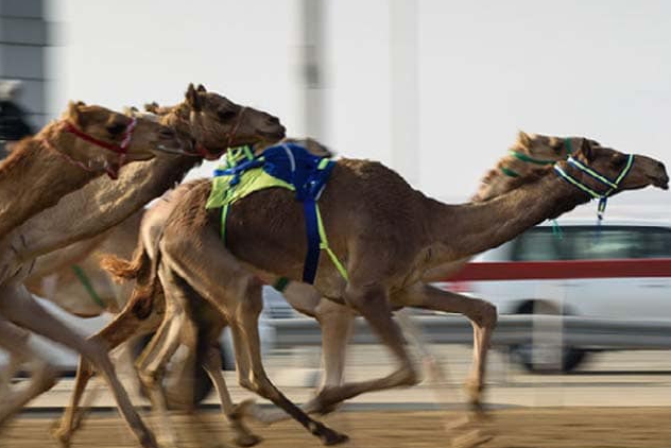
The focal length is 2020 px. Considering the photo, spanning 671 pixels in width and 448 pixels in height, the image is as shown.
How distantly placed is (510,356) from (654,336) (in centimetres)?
171

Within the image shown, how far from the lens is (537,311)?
1748 centimetres

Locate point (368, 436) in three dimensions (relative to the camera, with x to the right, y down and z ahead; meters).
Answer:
(0.23, 1.48, 13.97)

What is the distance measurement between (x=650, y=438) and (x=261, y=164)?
338 cm

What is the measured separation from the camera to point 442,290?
532 inches

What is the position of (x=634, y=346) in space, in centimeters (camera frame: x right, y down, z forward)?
(257, 106, 1749)

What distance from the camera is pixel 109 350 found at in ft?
42.3

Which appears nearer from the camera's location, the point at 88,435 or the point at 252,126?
the point at 252,126

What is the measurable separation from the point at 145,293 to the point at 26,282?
80cm

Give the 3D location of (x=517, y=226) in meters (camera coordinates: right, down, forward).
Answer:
(1.14, 0.02, 12.73)

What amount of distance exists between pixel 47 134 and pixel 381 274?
376 cm

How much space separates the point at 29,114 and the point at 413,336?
3.29 metres

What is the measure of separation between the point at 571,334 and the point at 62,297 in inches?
201

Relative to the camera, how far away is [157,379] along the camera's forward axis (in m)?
12.8

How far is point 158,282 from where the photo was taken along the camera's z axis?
12587 mm

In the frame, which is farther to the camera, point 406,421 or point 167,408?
point 406,421

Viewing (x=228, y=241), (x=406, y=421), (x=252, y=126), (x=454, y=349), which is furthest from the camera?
(x=454, y=349)

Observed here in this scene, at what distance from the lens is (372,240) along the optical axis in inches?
488

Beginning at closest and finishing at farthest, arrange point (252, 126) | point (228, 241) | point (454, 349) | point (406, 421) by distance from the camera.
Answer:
point (252, 126)
point (228, 241)
point (406, 421)
point (454, 349)

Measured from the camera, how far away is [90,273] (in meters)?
14.0

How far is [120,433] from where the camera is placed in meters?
14.3

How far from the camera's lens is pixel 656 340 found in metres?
17.5
